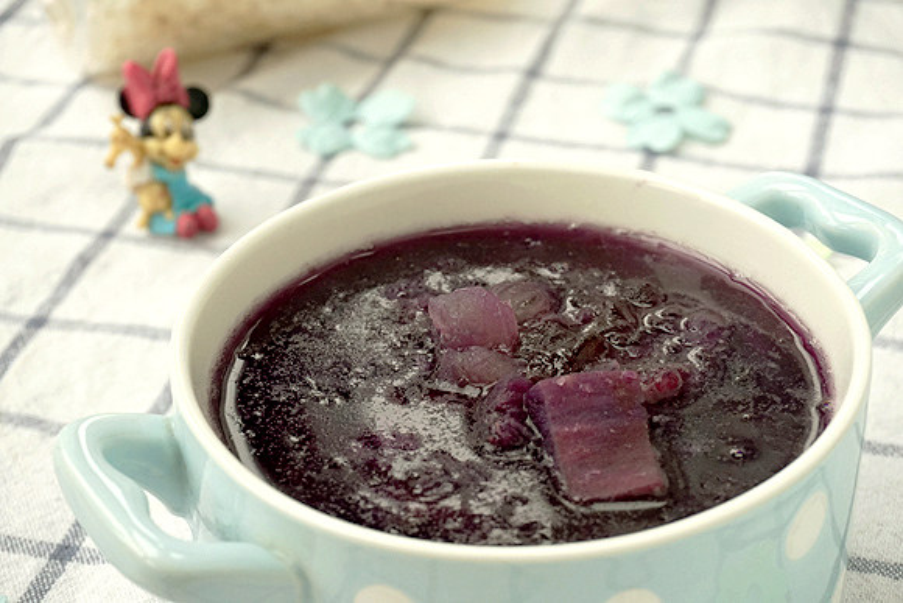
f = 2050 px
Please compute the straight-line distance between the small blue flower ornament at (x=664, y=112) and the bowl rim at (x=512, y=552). 266 mm
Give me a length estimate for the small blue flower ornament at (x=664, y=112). 35 mm
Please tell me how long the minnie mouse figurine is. 45 mm
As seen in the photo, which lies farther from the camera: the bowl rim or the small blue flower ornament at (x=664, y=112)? the small blue flower ornament
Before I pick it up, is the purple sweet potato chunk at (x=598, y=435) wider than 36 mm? no
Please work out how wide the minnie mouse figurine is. 23 mm
